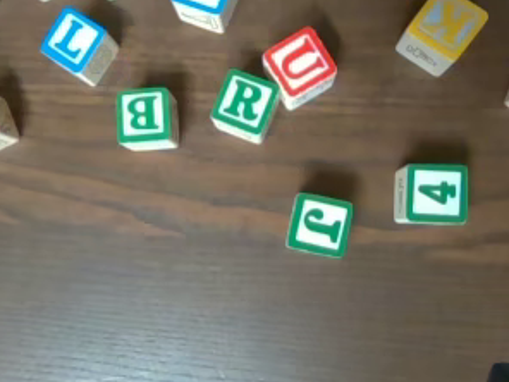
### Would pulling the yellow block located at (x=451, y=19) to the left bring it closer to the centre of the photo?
Yes

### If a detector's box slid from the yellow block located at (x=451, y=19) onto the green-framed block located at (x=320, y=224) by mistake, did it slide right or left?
Left

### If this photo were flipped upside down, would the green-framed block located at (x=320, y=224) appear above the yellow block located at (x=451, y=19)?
Yes

